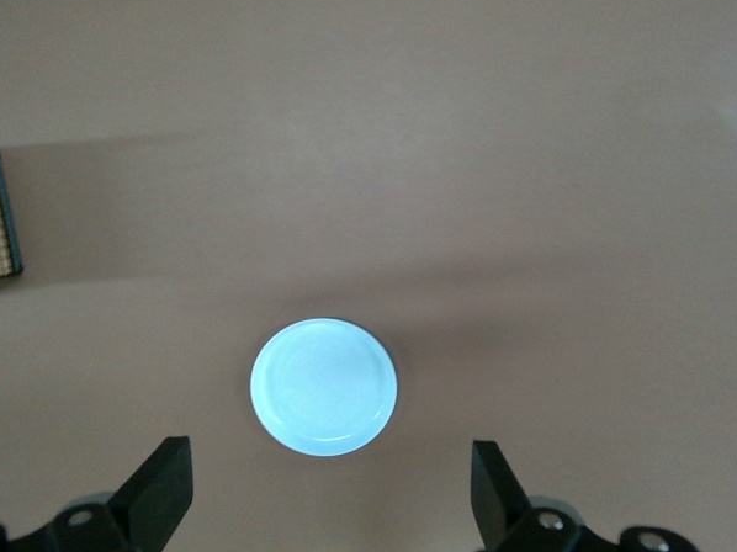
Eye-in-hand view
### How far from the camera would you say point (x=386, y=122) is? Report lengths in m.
0.57 m

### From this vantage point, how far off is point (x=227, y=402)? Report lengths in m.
0.63 m

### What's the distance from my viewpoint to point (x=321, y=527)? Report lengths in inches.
26 in

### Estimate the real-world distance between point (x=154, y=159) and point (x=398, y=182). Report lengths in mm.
299 mm

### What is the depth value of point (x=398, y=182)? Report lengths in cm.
58 cm

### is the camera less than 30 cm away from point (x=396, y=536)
no

